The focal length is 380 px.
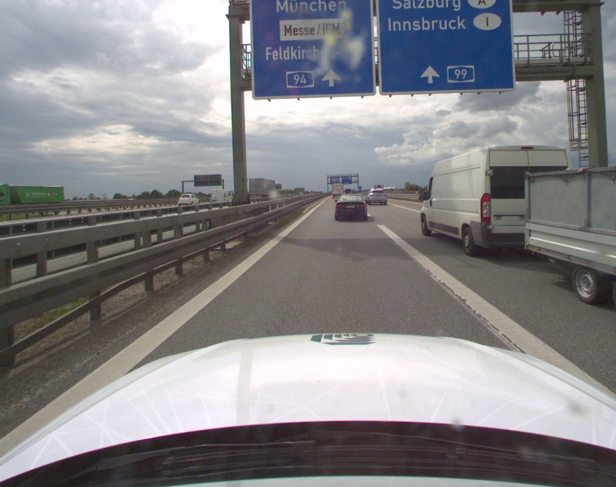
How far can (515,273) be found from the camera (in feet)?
22.1

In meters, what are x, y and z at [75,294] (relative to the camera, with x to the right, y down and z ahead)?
(-2.40, 0.49, 4.31)

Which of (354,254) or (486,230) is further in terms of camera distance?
(354,254)

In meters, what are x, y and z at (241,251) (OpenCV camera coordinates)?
(-1.73, 0.17, 10.42)

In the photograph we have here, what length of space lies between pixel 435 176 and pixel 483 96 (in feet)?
17.3

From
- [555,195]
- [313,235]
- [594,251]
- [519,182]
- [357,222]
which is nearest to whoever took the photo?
[594,251]

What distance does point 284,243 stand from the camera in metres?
11.6

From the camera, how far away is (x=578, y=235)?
4.82 metres

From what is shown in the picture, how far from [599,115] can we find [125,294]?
1721cm

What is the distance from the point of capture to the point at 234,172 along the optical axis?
15194 mm

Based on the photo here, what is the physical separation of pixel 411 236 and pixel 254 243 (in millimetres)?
5091

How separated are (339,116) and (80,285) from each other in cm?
1175

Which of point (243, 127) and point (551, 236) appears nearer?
point (551, 236)

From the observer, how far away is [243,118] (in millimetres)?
15131

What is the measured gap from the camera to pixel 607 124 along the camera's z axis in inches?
546

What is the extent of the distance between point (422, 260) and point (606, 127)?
11968mm

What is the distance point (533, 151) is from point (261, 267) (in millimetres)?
5482

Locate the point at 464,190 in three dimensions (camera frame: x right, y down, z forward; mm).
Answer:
(3671, -1204, 8649)

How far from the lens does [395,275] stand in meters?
6.86

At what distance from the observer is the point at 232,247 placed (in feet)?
36.1

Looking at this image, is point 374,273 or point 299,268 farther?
point 299,268

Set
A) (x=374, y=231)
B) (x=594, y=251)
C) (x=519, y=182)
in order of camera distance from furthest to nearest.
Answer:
1. (x=374, y=231)
2. (x=519, y=182)
3. (x=594, y=251)

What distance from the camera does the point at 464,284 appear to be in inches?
238
